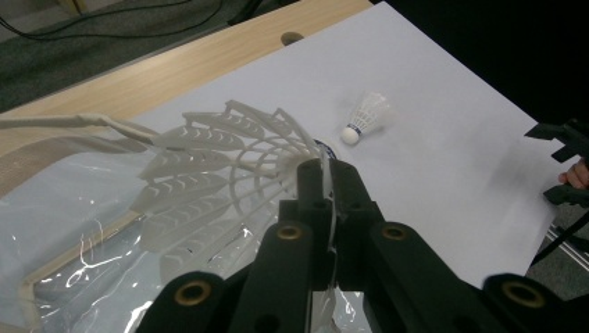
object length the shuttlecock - 0.08 metres
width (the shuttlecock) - 0.05 metres
